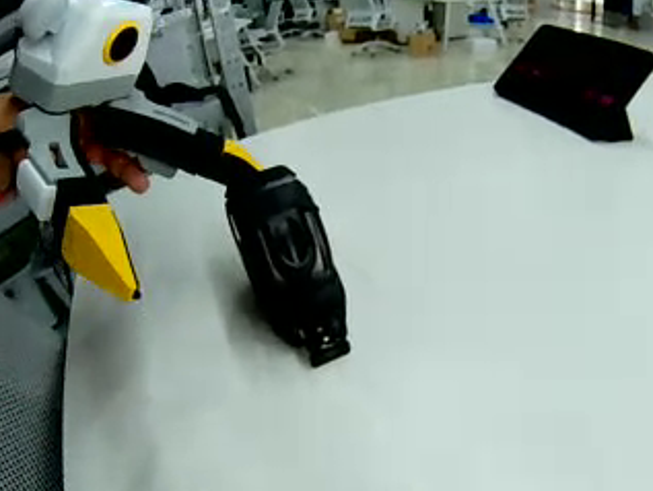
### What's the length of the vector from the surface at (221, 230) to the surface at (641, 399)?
about 0.342 metres

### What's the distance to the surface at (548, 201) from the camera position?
about 0.334 metres

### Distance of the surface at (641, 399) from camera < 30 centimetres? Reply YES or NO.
YES

